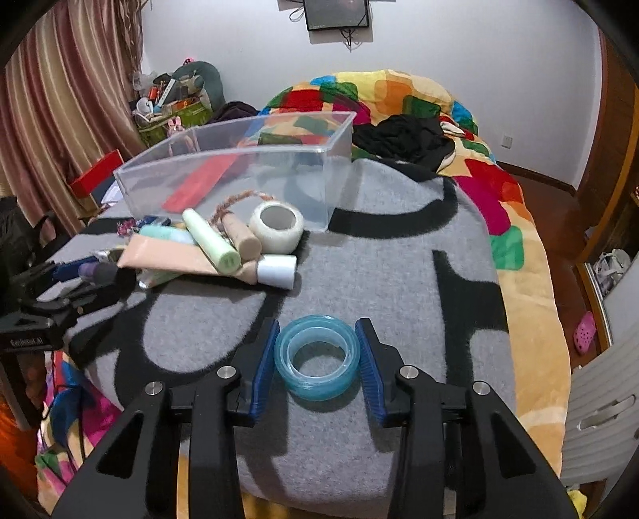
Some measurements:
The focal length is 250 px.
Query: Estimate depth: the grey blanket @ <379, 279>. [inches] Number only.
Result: 6.4
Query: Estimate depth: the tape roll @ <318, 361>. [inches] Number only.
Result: 4.9
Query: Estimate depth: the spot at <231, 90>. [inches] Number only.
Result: 59.5
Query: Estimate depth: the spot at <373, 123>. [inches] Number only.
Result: 29.5
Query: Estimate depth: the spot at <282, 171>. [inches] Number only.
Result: 6.8
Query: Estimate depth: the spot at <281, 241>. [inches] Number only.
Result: 6.5
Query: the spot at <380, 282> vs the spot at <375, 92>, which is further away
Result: spot at <375, 92>
